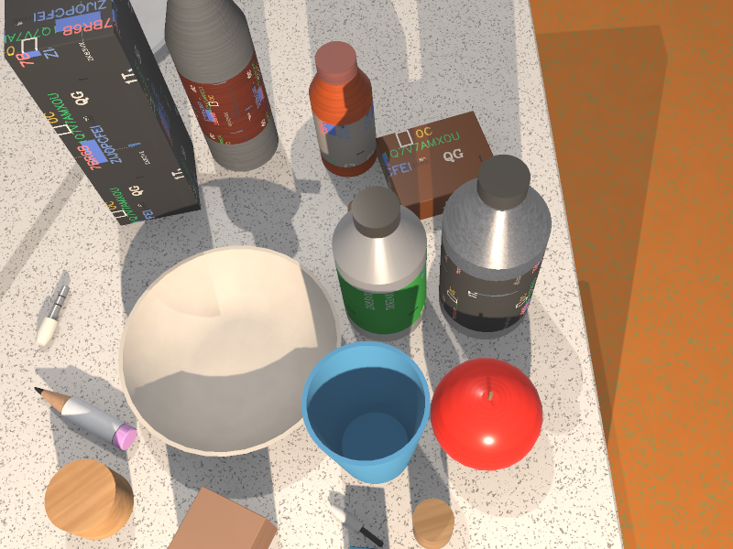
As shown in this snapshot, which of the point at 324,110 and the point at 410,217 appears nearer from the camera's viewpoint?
the point at 410,217

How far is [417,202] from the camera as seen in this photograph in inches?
24.51

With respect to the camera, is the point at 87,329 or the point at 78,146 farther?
the point at 87,329

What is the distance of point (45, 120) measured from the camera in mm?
717

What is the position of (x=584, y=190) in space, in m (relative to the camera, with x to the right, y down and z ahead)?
(0.474, -0.183, 1.733)

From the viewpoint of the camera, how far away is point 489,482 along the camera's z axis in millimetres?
553

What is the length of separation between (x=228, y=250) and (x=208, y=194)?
0.088 metres

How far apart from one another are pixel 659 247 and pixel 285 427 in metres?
1.307

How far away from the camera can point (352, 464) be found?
17.94 inches

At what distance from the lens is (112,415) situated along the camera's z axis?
580 millimetres

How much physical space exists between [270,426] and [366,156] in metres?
0.234

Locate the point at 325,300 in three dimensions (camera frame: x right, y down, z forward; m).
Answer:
(-0.030, 0.019, 0.583)

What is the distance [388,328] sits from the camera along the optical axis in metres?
0.579

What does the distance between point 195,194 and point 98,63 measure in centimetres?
17.2

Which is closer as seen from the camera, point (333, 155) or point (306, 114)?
point (333, 155)

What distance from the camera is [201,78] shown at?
571mm

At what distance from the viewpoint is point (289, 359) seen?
1.961ft

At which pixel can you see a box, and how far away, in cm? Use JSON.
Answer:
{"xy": [105, 102], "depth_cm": 52.9}

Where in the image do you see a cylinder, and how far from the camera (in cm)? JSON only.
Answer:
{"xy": [432, 523], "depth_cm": 50.4}
